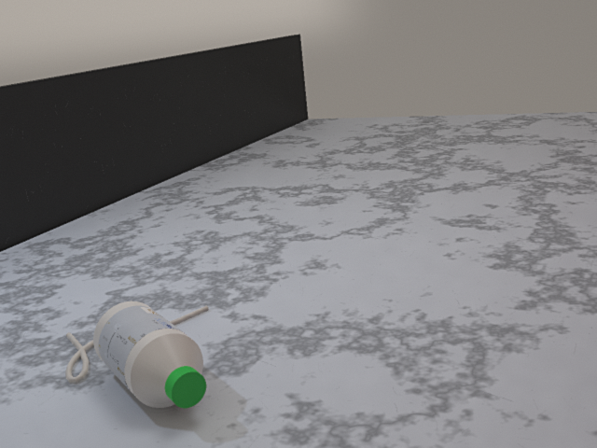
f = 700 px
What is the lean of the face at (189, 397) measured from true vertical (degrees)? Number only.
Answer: 0
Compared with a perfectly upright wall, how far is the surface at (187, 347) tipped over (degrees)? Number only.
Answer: 37
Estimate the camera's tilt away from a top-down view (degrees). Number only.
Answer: 73
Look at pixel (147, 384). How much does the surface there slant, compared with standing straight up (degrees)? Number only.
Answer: 5
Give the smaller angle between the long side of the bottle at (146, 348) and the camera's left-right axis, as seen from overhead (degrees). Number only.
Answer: 56
